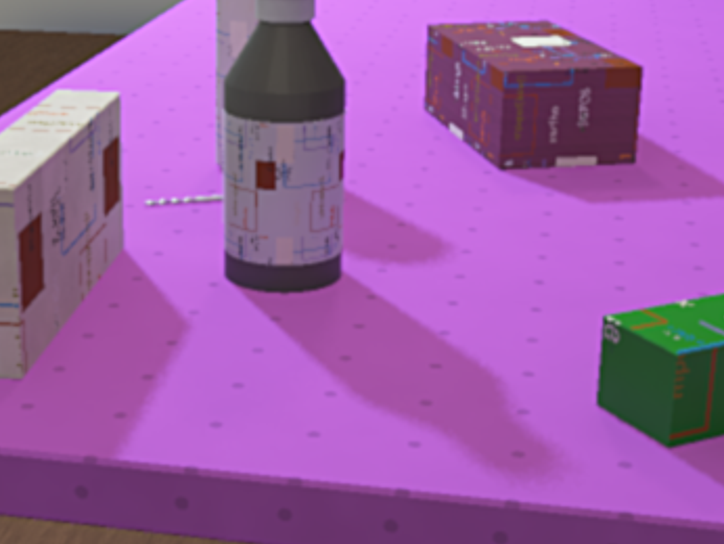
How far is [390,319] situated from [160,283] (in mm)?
123

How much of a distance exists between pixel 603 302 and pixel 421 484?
0.728 ft

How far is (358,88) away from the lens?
120.3 centimetres

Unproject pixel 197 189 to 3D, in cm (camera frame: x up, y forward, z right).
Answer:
(5.1, 93.0, -10.0)

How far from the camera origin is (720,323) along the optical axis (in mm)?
626

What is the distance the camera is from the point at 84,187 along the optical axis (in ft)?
2.403

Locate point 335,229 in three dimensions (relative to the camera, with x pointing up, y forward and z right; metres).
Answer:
(0.021, 0.767, -0.013)

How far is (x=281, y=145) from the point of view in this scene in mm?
736

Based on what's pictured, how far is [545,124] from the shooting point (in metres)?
0.983

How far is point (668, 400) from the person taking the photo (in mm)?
604

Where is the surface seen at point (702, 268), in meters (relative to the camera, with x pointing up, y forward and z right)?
(0.002, 0.814, 0.177)

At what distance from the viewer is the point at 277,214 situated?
74.8cm

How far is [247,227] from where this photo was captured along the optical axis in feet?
2.476

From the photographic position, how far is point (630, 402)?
0.624 metres
